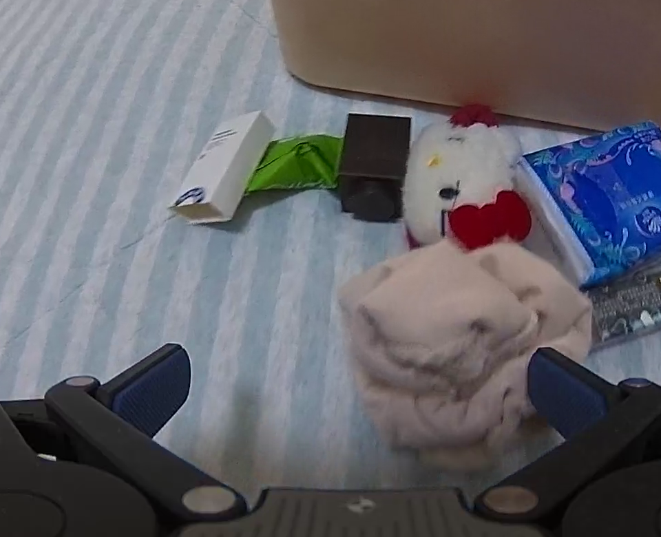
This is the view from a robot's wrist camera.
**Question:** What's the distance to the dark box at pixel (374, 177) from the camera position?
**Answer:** 227 mm

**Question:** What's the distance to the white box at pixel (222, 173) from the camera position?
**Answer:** 233 mm

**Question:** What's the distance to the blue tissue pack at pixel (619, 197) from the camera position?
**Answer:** 207 mm

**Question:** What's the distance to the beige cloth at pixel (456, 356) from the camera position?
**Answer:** 147 mm

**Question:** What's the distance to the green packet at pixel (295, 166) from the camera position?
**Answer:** 246 mm

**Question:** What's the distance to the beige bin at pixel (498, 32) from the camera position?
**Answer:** 223 mm

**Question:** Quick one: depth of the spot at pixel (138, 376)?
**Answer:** 117 mm

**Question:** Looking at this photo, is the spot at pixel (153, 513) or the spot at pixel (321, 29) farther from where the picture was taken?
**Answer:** the spot at pixel (321, 29)

